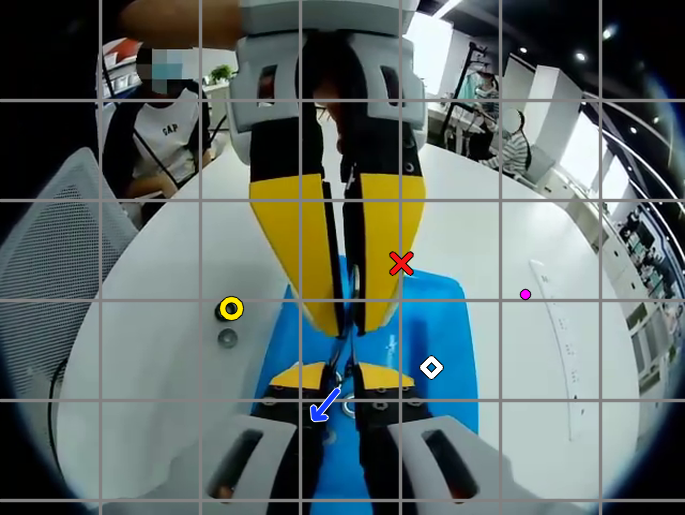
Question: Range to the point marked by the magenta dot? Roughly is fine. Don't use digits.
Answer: nine inches

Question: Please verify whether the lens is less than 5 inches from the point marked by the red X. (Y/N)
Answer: Y

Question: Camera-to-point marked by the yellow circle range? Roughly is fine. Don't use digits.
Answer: seven inches

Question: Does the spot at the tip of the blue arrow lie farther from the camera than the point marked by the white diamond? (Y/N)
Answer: N

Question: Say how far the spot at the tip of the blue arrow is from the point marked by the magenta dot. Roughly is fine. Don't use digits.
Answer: twelve inches

